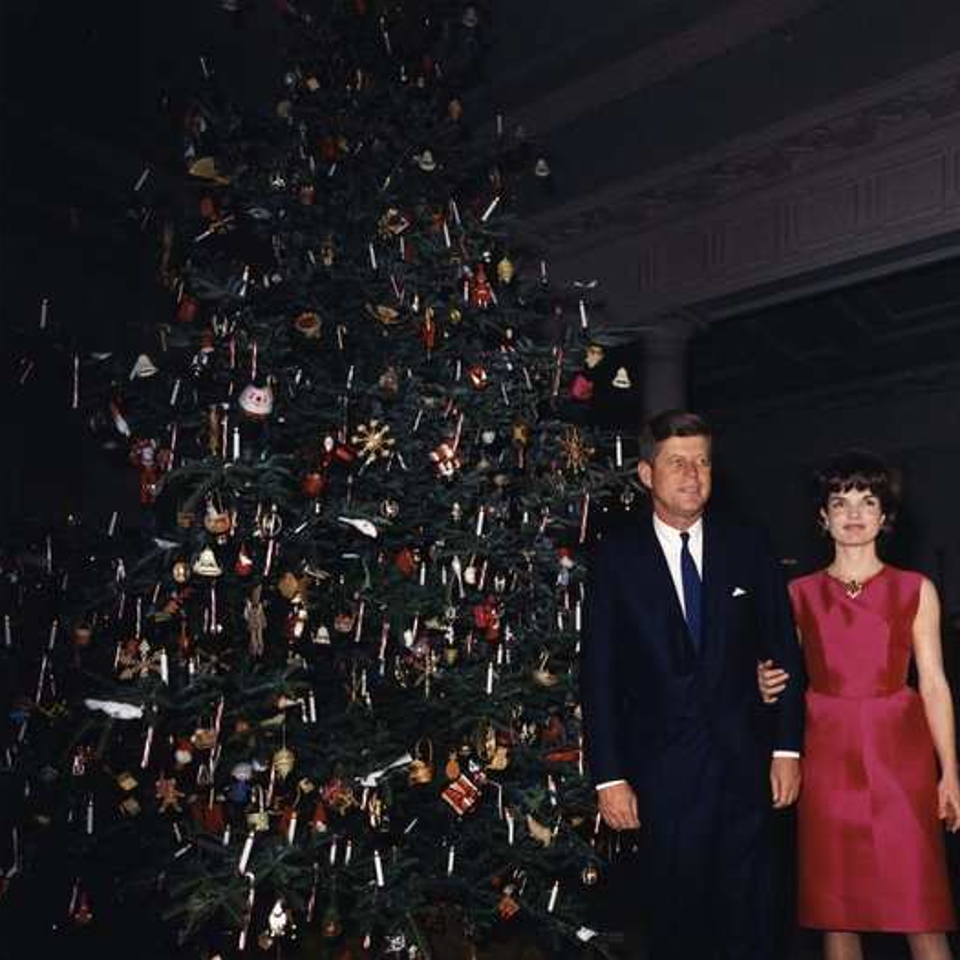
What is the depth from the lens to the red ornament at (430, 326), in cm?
482.8
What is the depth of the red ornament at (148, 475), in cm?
456.2
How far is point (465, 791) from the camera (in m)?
4.30
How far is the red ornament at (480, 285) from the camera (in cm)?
497.7
